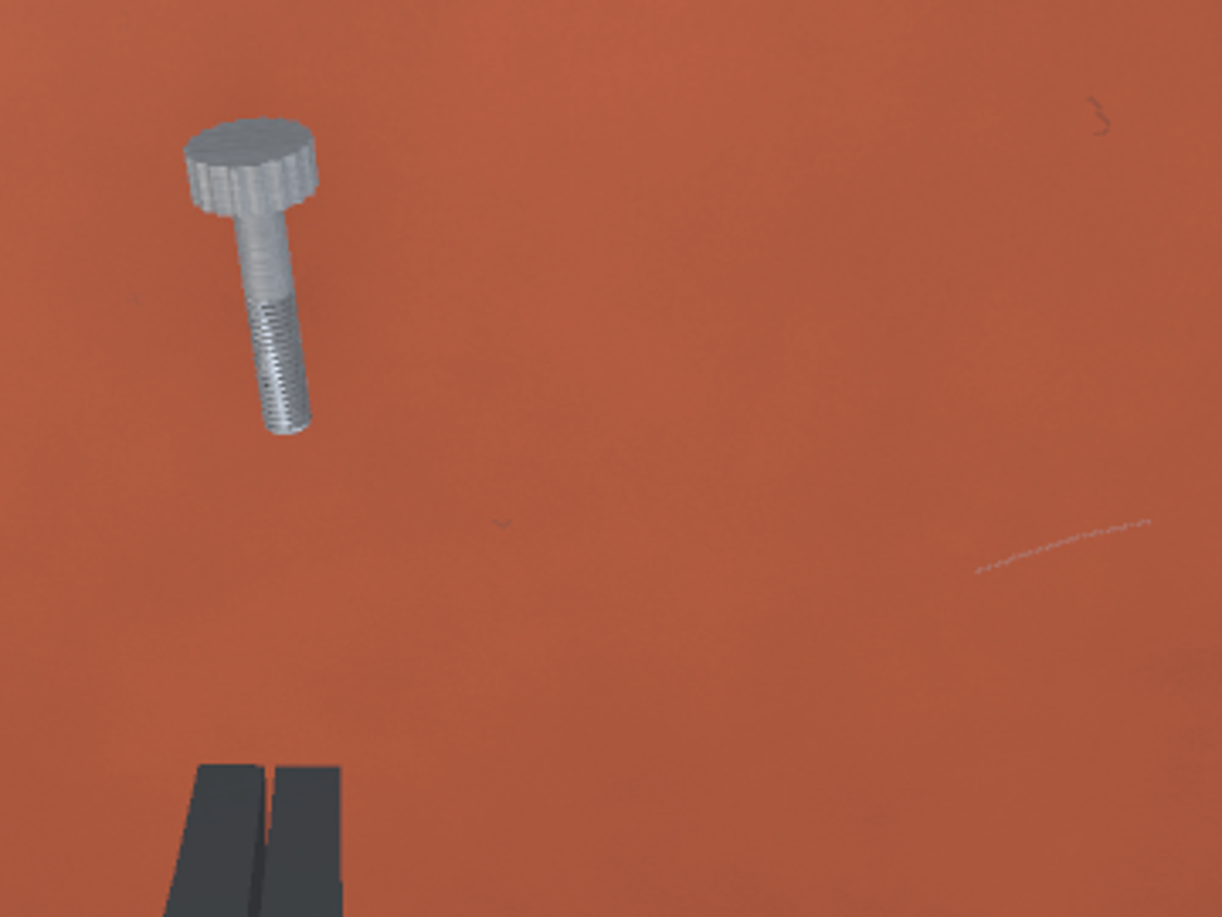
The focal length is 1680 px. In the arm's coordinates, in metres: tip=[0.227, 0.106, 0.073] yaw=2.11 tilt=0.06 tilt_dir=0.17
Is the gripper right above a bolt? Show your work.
Bolt: pixel (259, 191)
Where the gripper would land: (336, 272)
Offset right in the image ≈ -0.008 m
Offset up in the image ≈ 0.016 m
Image right, in the arm's axes = (cos(yaw), sin(yaw)) = (cos(2.11), sin(2.11)) = (-0.513, 0.858)
Image up, in the arm's axes = (-sin(yaw), cos(yaw)) = (-0.858, -0.513)
Move = offset right × image right + offset up × image up = -0.008 × (-0.513, 0.858) + 0.016 × (-0.858, -0.513) = (-0.010, -0.015) m
New position = tip + move = (0.227, 0.106) + (-0.010, -0.015) = (0.217, 0.091) m
Distance to move = √((-0.010)² + (-0.015)²) = 0.018 m
Lined up (within 0.02 m)? 0.018 < 0.02, so yes
